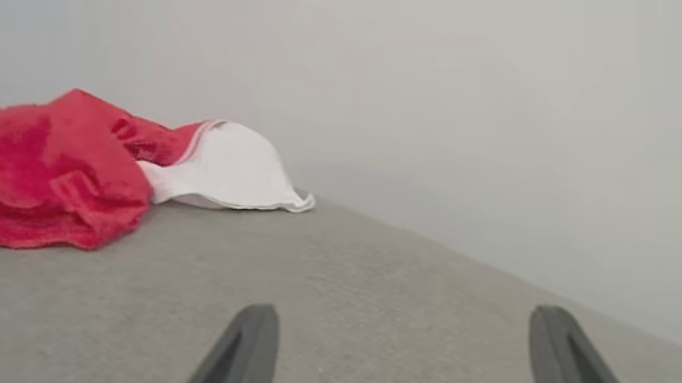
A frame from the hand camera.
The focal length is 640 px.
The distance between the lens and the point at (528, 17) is 0.575 metres.
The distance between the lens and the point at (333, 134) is 0.764 metres.
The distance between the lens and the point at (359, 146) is 0.742 metres.
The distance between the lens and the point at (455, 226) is 0.686 metres.
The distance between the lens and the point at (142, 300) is 0.364 metres.
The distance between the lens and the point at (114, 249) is 0.421 metres.
